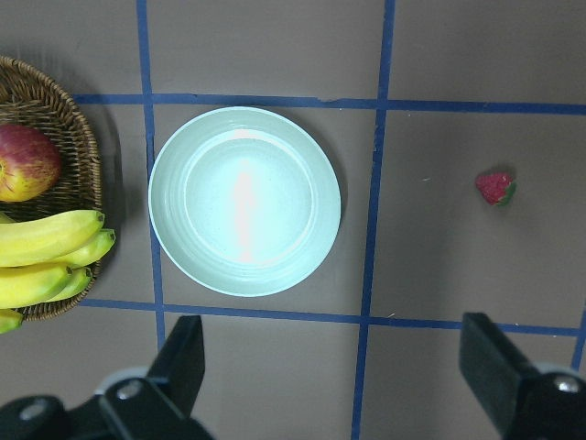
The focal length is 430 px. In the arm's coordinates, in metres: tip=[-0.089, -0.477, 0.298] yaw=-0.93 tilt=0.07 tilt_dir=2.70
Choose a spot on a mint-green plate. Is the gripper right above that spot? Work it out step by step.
Mint-green plate: pixel (244, 192)
Going straight down, the gripper lands at: (334, 192)
Offset right in the picture ≈ -0.094 m
Offset up in the picture ≈ -0.002 m
Picture right, in the arm's axes = (cos(yaw), sin(yaw)) = (cos(-0.93), sin(-0.93)) = (0.598, -0.802)
Picture up, in the arm's axes = (-sin(yaw), cos(yaw)) = (0.802, 0.598)
Move = offset right × picture right + offset up × picture up = -0.094 × (0.598, -0.802) + (-0.002) × (0.802, 0.598) = (-0.058, 0.074) m
New position = tip + move = (-0.089, -0.477) + (-0.058, 0.074) = (-0.147, -0.403) m
Length of the move = √((-0.058)² + 0.074²) = 0.094 m
Lined up (within 0.02 m)? 0.094 ≥ 0.02, so no
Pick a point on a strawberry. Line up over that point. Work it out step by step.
Strawberry: pixel (497, 187)
Going straight down, the gripper lands at: (334, 192)
Offset right in the picture ≈ 0.157 m
Offset up in the picture ≈ 0.004 m
Picture right, in the arm's axes = (cos(yaw), sin(yaw)) = (cos(-0.93), sin(-0.93)) = (0.598, -0.802)
Picture up, in the arm's axes = (-sin(yaw), cos(yaw)) = (0.802, 0.598)
Move = offset right × picture right + offset up × picture up = 0.157 × (0.598, -0.802) + 0.004 × (0.802, 0.598) = (0.097, -0.124) m
New position = tip + move = (-0.089, -0.477) + (0.097, -0.124) = (0.008, -0.601) m
Length of the move = √(0.097² + (-0.124)²) = 0.157 m
Lined up before the move (within 0.02 m)? 0.157 ≥ 0.02, so no
